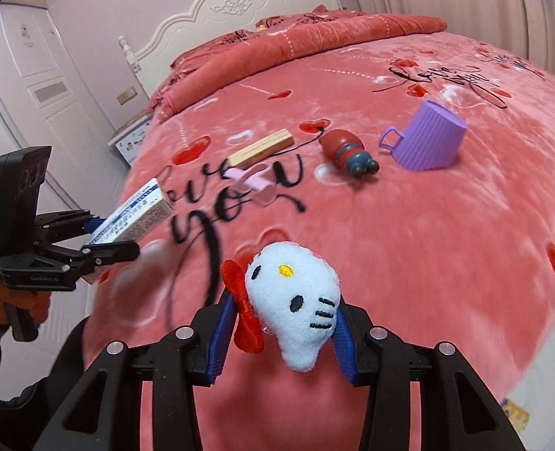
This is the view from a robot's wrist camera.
What's the range from the camera to the surface at (124, 70)? (in millimetres)
1290
What's the range from the camera to the surface at (293, 271)? (in millimetres)
101
What's the range from the camera to the surface at (432, 153)? (in millimetres)
193
What's the range from the camera to the surface at (457, 205)? (in millimetres)
170
What's the range from the camera to the surface at (293, 377)? (in millimetres)
131
